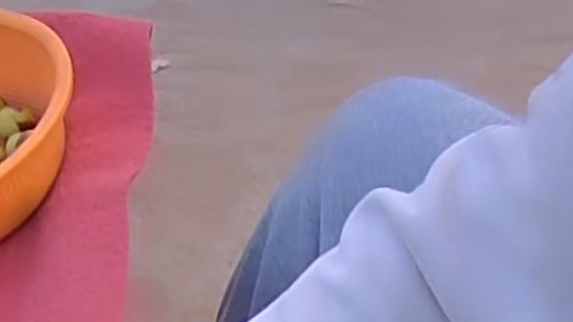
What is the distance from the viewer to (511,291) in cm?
29.6

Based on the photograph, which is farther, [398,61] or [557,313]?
[398,61]

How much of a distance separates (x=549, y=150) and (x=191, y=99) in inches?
40.70

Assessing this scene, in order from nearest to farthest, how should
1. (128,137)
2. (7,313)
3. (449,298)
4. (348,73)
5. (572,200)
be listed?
(572,200) < (449,298) < (7,313) < (128,137) < (348,73)

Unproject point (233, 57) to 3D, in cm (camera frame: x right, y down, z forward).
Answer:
(-10.3, -20.1, 146.1)

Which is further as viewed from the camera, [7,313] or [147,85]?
[147,85]

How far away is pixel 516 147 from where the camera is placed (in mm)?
315

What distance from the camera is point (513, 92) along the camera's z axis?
4.602ft

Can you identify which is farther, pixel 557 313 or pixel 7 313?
pixel 7 313

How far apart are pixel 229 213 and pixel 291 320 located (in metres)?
0.73

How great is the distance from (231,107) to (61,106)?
72.8 centimetres

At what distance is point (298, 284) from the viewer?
0.36 metres

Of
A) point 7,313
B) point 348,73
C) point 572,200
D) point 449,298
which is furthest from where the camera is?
point 348,73

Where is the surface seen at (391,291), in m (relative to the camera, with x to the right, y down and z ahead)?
(0.045, 0.057, 0.325)

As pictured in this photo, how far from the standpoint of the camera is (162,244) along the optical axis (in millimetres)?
1051

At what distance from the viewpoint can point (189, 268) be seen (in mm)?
1034

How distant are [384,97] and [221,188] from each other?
2.258 ft

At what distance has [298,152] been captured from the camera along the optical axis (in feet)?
4.13

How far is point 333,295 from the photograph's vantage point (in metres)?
0.34

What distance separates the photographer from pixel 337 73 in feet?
4.47

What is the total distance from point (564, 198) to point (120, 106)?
17.50 inches

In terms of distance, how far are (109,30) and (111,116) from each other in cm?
9.1

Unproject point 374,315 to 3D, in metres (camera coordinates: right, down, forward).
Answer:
(0.038, 0.067, 0.327)
